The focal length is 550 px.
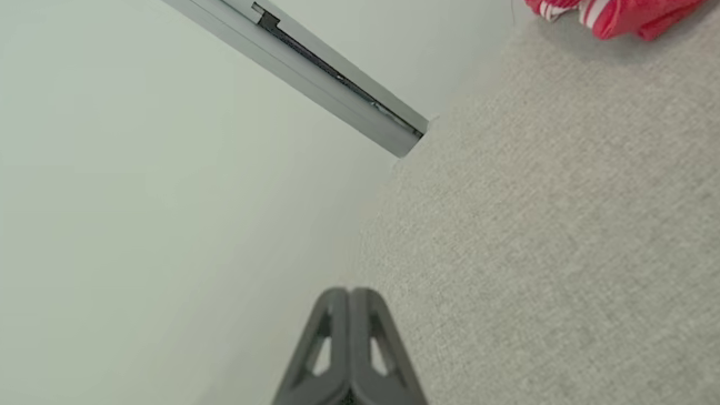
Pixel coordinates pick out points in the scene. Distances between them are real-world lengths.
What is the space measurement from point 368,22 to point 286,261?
1.187ft

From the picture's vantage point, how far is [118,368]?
93.7cm

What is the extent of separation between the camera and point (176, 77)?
2.221 feet

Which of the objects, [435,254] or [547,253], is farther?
[435,254]

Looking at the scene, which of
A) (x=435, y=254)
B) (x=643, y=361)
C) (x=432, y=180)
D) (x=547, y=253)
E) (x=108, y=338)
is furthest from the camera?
(x=108, y=338)

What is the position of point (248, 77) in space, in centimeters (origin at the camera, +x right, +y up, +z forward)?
(-13.6, 15.1, 68.1)

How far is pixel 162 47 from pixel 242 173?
18.2 cm

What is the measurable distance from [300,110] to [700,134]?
1.809 ft

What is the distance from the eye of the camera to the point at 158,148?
72.1cm

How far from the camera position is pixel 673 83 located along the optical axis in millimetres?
224

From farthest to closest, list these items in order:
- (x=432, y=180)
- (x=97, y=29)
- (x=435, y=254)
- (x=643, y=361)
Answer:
(x=97, y=29)
(x=432, y=180)
(x=435, y=254)
(x=643, y=361)

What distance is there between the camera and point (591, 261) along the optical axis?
0.21 meters

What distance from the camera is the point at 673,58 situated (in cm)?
23.2

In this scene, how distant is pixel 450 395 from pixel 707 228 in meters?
0.12

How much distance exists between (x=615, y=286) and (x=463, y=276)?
0.273 ft

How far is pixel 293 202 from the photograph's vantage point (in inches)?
30.44

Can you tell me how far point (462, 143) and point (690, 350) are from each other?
214 millimetres

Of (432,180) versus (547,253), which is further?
(432,180)

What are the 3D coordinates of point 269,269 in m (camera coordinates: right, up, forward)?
(-0.141, -0.102, 0.833)

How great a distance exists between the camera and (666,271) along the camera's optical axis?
7.05 inches

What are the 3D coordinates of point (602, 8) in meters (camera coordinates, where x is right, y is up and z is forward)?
(0.108, 0.086, 0.253)

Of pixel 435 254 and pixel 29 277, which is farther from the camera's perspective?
pixel 29 277

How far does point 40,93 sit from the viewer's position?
0.68 meters
